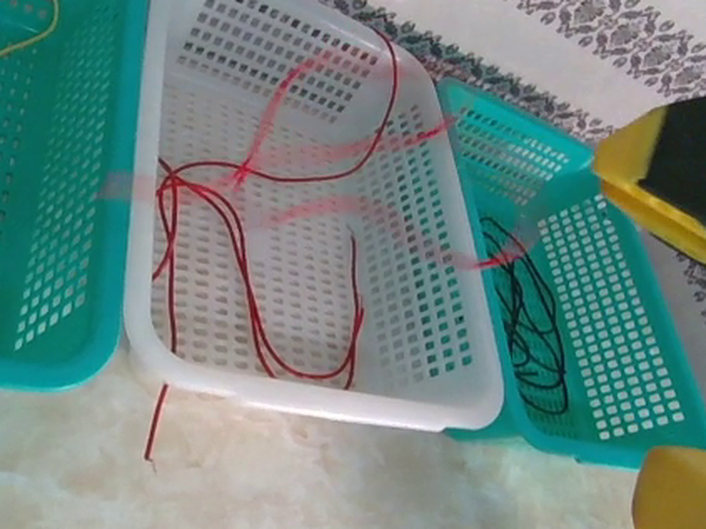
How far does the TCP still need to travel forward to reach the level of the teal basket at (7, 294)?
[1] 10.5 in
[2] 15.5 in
1

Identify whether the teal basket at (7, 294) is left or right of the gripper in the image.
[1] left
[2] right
1

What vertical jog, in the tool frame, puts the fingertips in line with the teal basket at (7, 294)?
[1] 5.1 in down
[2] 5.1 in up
1

